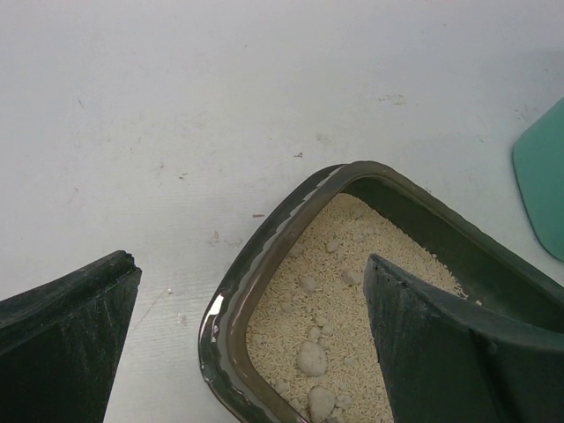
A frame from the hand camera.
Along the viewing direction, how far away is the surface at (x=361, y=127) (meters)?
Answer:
Estimated at 0.484 m.
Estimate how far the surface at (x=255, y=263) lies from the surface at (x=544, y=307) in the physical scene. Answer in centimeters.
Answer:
roughly 27.1 cm
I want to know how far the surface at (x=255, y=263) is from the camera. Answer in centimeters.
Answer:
Its depth is about 29.1 cm.
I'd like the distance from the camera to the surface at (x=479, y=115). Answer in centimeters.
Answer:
51.4 cm from the camera.
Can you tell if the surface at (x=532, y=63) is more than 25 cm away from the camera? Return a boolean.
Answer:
true
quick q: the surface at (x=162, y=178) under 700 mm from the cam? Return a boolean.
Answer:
true
